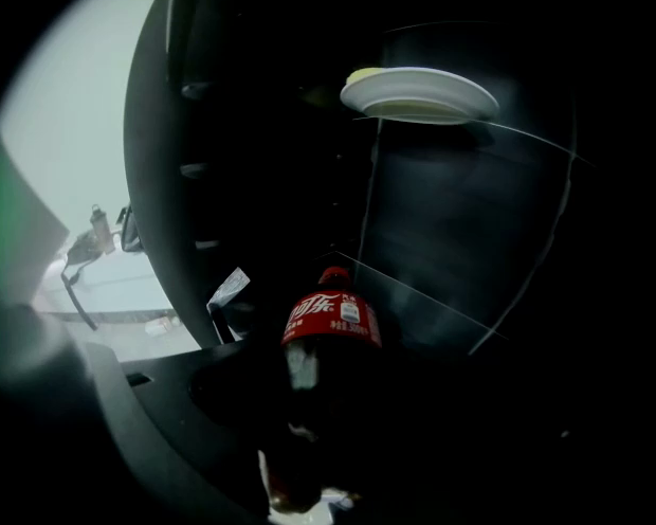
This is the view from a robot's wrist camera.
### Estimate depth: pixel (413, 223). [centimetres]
21.2

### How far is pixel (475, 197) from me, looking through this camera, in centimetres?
14.4

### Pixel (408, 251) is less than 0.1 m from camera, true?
No.

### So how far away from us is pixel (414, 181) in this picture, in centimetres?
19.4

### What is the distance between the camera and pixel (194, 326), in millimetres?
158

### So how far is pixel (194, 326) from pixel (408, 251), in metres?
0.315

